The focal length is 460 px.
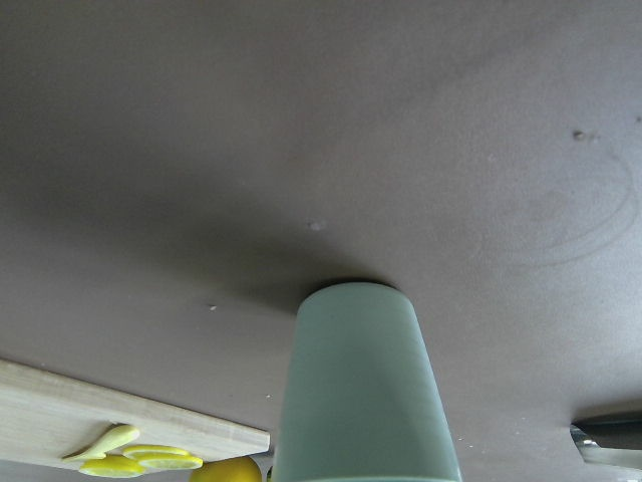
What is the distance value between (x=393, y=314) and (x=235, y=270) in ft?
0.239

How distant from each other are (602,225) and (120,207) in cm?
18.4

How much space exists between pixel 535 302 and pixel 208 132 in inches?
7.09

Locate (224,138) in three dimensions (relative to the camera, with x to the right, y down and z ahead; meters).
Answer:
(-0.031, -0.032, 0.144)

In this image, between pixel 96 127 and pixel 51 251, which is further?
pixel 51 251

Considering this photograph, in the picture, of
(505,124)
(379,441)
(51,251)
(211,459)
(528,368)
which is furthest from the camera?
(211,459)

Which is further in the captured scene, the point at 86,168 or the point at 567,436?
the point at 567,436

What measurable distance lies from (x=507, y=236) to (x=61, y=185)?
0.551ft

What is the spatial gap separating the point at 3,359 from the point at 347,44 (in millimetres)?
296

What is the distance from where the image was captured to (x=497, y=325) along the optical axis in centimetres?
25.4

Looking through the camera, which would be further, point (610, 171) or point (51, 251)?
point (51, 251)

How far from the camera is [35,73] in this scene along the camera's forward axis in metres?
0.125

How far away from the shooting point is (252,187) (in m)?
0.163

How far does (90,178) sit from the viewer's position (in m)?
0.158

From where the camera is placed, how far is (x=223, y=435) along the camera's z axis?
0.398 metres

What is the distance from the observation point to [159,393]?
34.6 cm

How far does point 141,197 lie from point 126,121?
0.035m

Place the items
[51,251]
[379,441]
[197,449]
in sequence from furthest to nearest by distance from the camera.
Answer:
[197,449], [51,251], [379,441]

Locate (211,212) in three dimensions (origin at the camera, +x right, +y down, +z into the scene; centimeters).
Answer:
(-4.2, -1.0, 17.4)

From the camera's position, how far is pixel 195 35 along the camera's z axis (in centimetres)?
11.7

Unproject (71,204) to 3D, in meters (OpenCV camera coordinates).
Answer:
(-0.092, -0.013, 0.170)

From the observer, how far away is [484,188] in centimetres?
16.3

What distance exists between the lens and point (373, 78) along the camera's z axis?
0.417 feet
